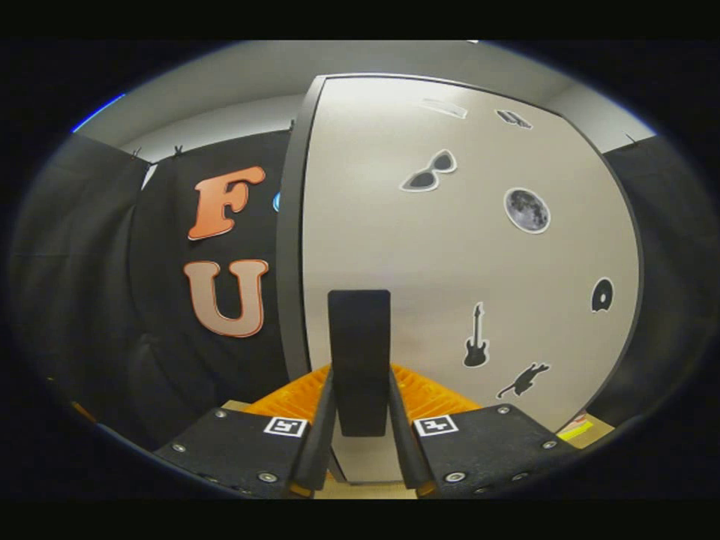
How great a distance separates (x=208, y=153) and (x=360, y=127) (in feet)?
3.10

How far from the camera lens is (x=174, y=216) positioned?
68.2 centimetres

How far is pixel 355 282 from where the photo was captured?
15.7 cm

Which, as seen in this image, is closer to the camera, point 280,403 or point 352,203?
point 280,403

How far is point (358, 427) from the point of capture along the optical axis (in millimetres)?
118

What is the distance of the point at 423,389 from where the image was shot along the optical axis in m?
0.10

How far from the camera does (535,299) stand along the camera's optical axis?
15.5cm

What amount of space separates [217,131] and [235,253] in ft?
3.28

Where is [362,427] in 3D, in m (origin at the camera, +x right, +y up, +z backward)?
(0.002, -0.111, -0.118)

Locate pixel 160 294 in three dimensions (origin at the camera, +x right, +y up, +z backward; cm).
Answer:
(-73.0, -9.5, -64.6)

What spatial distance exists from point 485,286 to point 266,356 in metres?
0.75

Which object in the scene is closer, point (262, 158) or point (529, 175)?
point (529, 175)

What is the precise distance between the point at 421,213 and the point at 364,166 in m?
0.06

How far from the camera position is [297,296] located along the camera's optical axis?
158mm

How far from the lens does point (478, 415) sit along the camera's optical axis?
6.2 centimetres

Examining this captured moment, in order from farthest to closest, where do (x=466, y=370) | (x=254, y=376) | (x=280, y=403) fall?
(x=254, y=376) → (x=466, y=370) → (x=280, y=403)

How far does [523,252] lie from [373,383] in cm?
15.5

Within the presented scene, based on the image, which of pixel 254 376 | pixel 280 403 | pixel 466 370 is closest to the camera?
pixel 280 403

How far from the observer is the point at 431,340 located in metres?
0.15

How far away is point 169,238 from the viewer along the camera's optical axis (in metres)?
0.67

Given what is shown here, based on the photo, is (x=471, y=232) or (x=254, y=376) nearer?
(x=471, y=232)

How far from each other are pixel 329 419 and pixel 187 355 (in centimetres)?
90.8

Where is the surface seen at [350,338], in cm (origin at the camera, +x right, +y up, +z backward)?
(-0.5, -4.0, -11.7)
